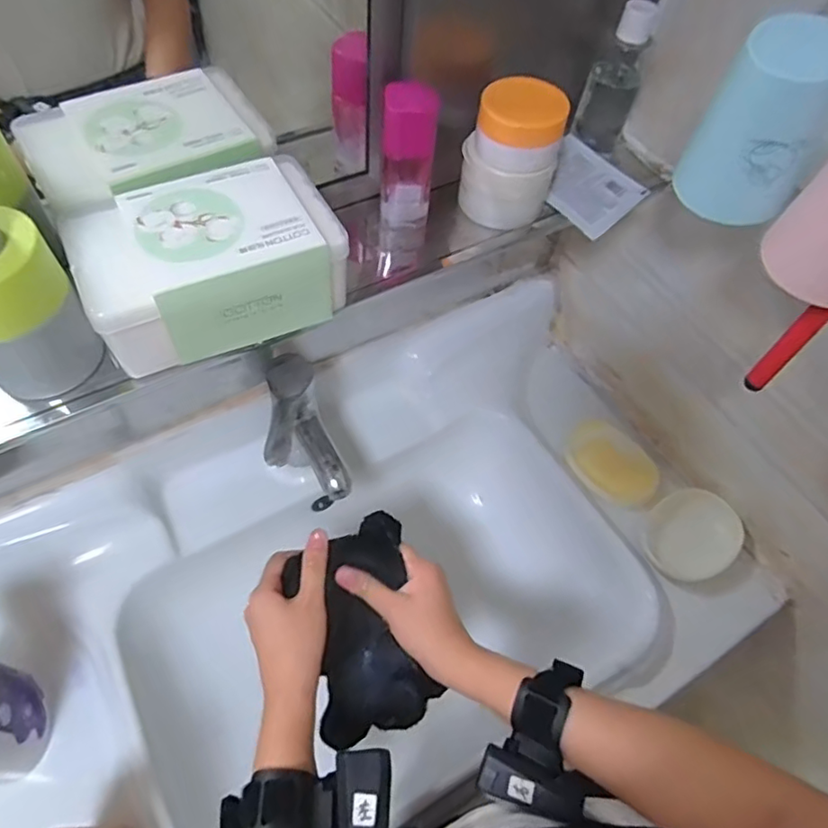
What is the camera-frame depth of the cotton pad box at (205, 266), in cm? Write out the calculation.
Edge pixels: (81, 302), (343, 227)
True span across the line of sight ~ 19.3 cm
Span in pixels = sqrt((343 - 81)**2 + (302 - 227)**2) = 273 px
Focal length ~ 580 px
Depth = focal length * true span / span in pixels = 580 * 19.3 / 273 = 41.0 cm
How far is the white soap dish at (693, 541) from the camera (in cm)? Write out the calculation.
Edge pixels: (642, 535), (745, 535)
True span across the line of sight ~ 11.8 cm
Span in pixels = 745 - 642 = 103 px
Depth = focal length * true span / span in pixels = 580 * 11.8 / 103 = 66.4 cm
